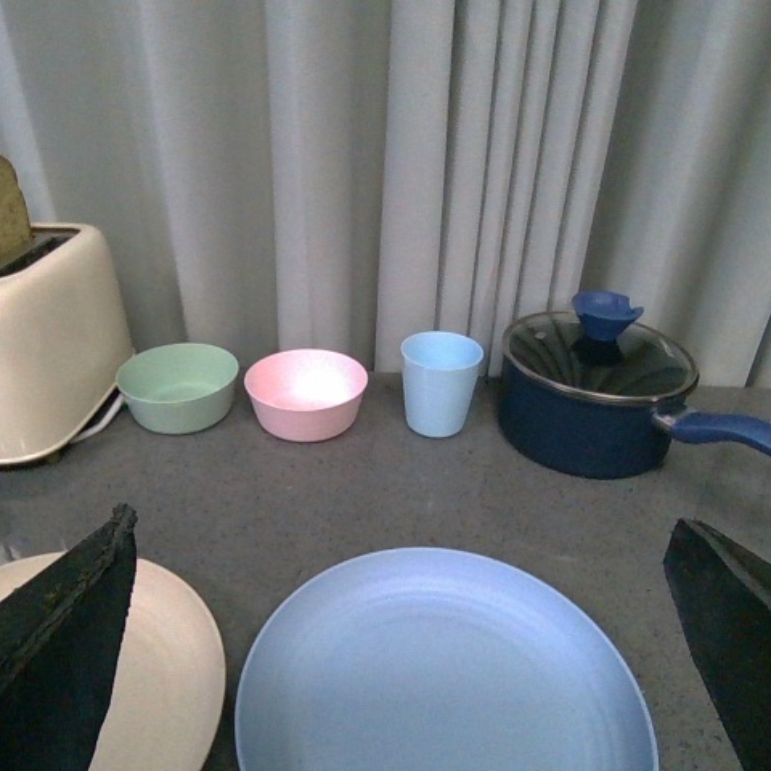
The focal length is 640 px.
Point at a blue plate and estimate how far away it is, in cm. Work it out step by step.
Position in the image: (440, 675)
Edge pixels: (248, 659), (624, 659)
Size in pixels = 624 - 248 = 376 px
True size ~ 21.4 cm
Distance from the camera = focal length * true size / size in pixels = 640 * 21.4 / 376 = 36.4 cm
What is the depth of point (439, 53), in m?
0.521
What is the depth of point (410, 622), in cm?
40.8
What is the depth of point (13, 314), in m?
0.478
